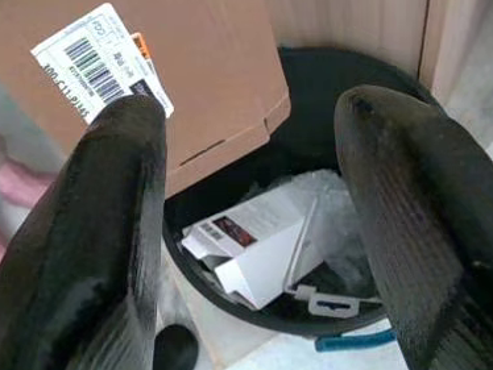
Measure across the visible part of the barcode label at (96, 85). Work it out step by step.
Actual size ~ 4.7 cm
Opposite edges: (72, 103), (141, 54)
Apparent size = sqrt((141 - 72)**2 + (103 - 54)**2) = 85 px
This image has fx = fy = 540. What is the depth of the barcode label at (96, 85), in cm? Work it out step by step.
Distance = focal length * actual size / apparent size = 540 * 4.7 / 85 = 29.9 cm
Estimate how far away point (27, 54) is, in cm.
26.7
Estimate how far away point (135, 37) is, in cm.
28.9
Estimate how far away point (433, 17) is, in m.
0.436
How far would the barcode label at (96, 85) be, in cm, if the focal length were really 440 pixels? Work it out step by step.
Distance = focal length * actual size / apparent size = 440 * 4.7 / 85 = 24.3 cm
